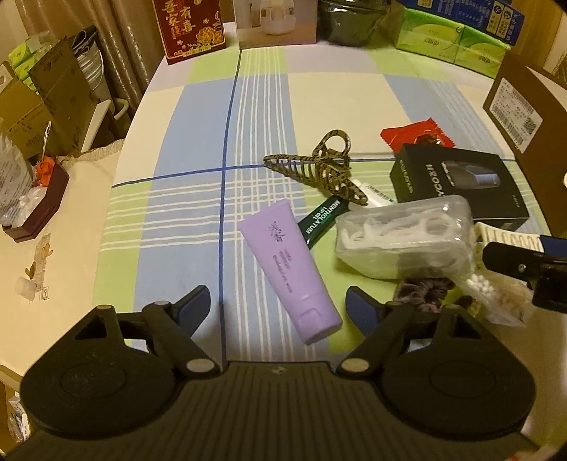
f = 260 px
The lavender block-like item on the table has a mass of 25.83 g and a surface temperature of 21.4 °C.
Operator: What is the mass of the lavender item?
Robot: The lavender item has a mass of 25.83 g.
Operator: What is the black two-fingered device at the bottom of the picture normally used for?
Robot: Gripping and picking up objects
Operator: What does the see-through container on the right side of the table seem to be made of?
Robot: Clear plastic
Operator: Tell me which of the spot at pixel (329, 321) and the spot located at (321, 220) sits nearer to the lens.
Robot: spot at pixel (329, 321)
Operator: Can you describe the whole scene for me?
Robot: A black gripper reaches over a table covered with a checked cloth in blue, green and white. A lavender block-like item lies in front of it, with a gold coiled item, a dark green tube, a clear container and a black box close by. More boxes and packages stand along the far edge and the right side, and other clutter is on the floor to the left.
